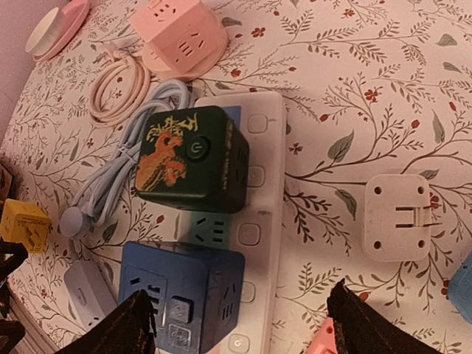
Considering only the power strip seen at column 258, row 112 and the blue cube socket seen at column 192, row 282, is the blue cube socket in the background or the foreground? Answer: the foreground
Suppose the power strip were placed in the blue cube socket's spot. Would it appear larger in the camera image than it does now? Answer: yes
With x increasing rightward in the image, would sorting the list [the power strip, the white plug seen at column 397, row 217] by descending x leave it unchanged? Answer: no
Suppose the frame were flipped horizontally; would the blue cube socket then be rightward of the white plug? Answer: yes
